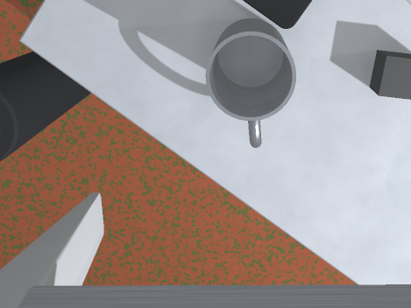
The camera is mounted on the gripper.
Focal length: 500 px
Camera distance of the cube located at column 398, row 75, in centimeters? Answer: 43.9 centimeters.
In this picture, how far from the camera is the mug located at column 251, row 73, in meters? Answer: 0.483 meters.
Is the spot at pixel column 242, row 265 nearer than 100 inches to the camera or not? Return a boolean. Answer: True
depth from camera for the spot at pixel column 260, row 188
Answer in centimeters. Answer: 52.7 centimeters.
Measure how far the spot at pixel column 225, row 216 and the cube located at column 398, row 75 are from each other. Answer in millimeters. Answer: 1047 millimeters.
